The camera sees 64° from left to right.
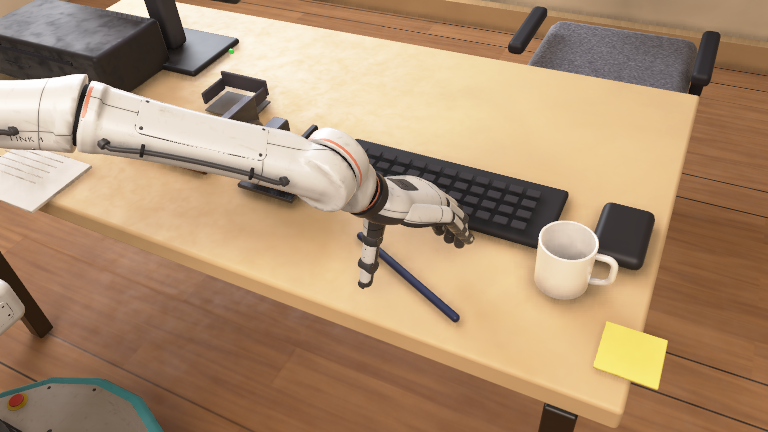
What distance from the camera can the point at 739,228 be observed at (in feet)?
6.872

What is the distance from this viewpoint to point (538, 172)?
1229 mm

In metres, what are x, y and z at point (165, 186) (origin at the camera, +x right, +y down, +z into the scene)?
(-0.449, -0.061, 1.271)

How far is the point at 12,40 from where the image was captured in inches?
60.26

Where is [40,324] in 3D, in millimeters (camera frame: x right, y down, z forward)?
(-1063, 336, 1915)

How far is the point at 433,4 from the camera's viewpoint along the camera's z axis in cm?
331.0

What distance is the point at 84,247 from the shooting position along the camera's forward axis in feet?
7.314

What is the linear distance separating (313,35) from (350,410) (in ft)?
3.407

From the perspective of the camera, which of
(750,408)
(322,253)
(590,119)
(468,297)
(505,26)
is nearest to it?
(468,297)

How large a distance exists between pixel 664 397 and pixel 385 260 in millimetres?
1040

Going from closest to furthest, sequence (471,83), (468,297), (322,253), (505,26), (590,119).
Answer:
(468,297) → (322,253) → (590,119) → (471,83) → (505,26)

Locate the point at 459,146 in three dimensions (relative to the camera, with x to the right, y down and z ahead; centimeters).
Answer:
(15.9, -14.7, 130.7)

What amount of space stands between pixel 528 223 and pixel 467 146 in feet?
0.894

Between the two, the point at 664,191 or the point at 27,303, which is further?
the point at 27,303

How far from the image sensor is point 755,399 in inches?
64.54

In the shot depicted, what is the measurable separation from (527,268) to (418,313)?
0.207m

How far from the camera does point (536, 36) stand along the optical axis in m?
3.161

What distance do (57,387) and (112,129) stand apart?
1108 millimetres

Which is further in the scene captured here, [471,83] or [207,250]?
[471,83]

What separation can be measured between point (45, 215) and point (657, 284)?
220.9 cm

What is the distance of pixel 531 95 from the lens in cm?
143.1

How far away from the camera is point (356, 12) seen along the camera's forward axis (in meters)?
3.498

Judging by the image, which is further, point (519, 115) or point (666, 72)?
point (666, 72)
